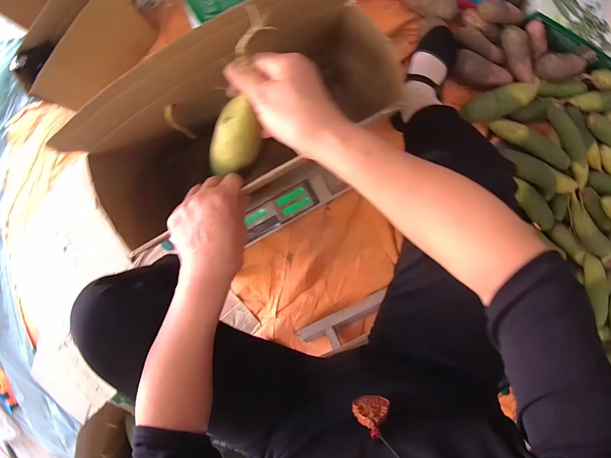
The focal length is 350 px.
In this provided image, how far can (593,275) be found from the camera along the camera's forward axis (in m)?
0.61

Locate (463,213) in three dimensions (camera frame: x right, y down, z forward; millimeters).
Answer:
(112, -10, 228)

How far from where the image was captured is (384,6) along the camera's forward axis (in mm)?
655

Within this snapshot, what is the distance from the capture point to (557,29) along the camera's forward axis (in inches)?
21.51

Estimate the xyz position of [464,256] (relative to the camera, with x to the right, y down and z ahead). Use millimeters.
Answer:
(118, 22, 239)

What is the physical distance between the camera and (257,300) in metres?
0.76

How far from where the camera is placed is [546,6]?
52.5 cm

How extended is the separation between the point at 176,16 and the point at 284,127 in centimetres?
77.9

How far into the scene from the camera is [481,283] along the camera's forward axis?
9.41 inches

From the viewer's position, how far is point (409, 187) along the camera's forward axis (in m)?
0.24

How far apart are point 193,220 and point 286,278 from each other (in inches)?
16.79

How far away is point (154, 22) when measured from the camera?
2.226 feet

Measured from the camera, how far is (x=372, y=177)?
0.25m

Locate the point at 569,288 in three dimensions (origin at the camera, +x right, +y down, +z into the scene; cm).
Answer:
(19.0, 4.9, 19.6)
